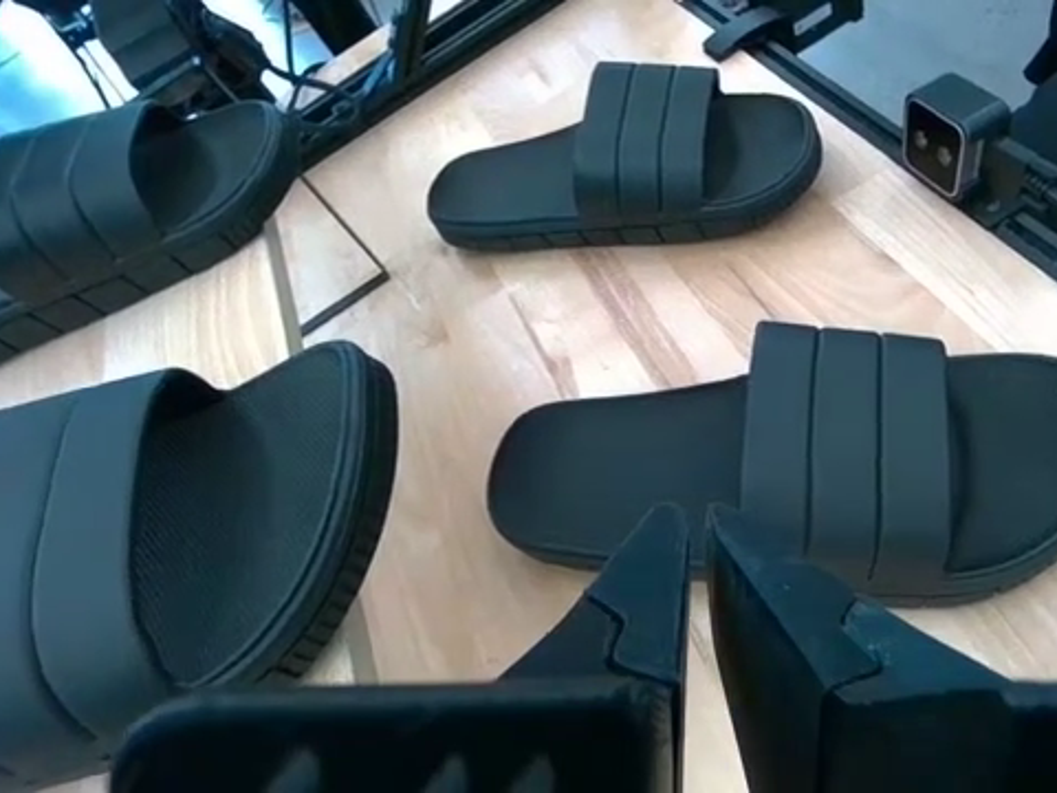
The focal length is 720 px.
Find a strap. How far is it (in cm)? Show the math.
Pixel: (641, 133)
Endpoints: (575, 139), (702, 146)
Apparent size = √((702 - 575)² + (146 - 139)²) = 127 px
Physical size ≈ 7.3 cm
Distance from the camera = focal length × physical size / apparent size = 720 × 7.3 / 127 = 41.4 cm
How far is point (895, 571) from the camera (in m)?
0.254
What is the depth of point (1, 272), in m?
0.298
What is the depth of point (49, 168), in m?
0.303
